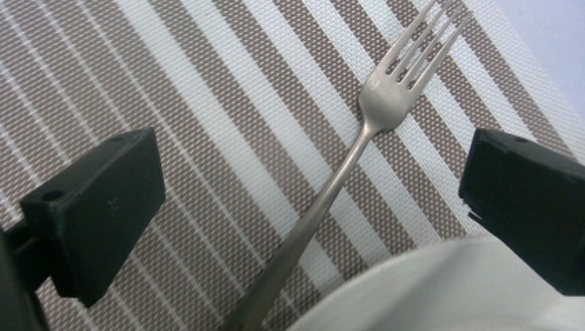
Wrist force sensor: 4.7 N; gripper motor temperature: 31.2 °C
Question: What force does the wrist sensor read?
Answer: 4.7 N

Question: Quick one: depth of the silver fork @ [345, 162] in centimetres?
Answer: About 12.5 centimeters.

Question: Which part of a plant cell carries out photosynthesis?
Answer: The chloroplast

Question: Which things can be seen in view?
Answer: Fork, striped mat, white dish, gripper fingers

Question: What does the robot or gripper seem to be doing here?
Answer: It seems to be reaching to pick up or set down a piece of cutlery.

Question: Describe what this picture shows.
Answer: A metal fork lies on a striped brown and white mat beside a round white dish, with dark gripper fingers at the left and right edges.

